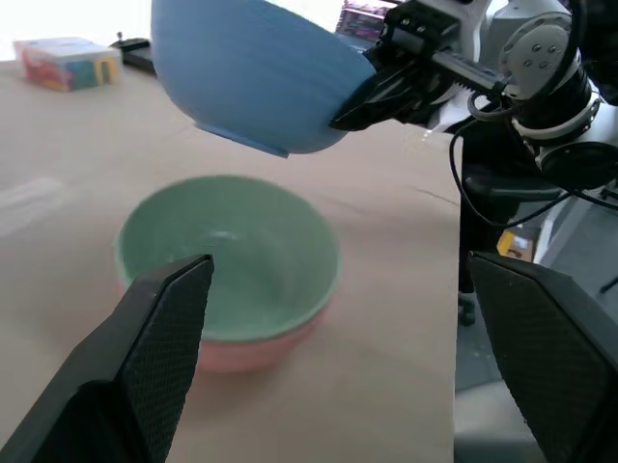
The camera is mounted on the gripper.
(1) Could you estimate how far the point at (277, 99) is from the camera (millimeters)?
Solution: 208
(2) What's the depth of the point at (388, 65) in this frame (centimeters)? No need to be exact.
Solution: 23
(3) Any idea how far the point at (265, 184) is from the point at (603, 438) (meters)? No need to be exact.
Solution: 0.24
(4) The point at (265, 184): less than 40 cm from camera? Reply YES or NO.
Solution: YES.
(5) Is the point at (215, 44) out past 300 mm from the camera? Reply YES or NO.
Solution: NO.
